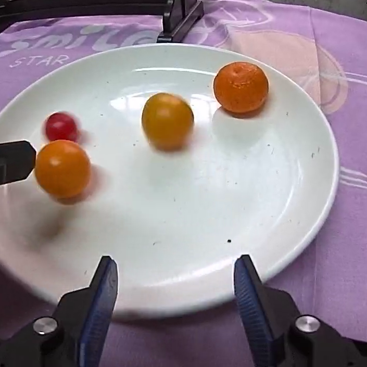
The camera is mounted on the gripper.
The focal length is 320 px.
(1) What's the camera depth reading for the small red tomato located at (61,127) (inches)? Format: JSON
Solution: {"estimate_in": 8.8}
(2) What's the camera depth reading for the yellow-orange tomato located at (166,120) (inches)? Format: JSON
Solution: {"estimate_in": 8.6}
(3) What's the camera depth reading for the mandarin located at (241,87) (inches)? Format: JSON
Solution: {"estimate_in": 9.2}
